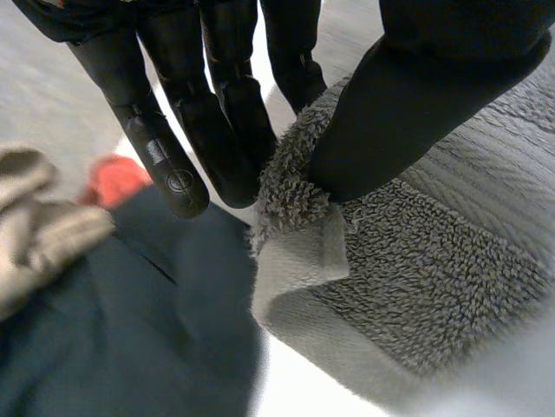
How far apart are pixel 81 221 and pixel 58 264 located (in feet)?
0.120

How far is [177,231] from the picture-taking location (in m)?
0.246

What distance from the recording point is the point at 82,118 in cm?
62.6

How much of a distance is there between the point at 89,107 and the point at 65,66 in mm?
74

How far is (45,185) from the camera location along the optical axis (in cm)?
26.1

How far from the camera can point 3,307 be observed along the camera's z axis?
8.91 inches

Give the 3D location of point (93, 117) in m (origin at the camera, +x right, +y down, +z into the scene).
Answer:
(-0.348, -0.176, 0.635)

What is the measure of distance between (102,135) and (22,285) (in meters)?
0.500

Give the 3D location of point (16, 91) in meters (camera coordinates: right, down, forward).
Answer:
(-0.435, -0.199, 0.560)

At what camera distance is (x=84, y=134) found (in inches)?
24.94

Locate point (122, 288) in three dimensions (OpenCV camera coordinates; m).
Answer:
(-0.113, 0.056, 0.247)

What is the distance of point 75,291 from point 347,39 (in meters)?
0.301

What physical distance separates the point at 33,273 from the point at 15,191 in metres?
0.061

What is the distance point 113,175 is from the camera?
33.1cm

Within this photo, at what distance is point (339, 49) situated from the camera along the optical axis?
0.296m

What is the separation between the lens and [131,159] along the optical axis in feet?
1.198

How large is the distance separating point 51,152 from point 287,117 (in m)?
0.518

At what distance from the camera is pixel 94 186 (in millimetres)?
342
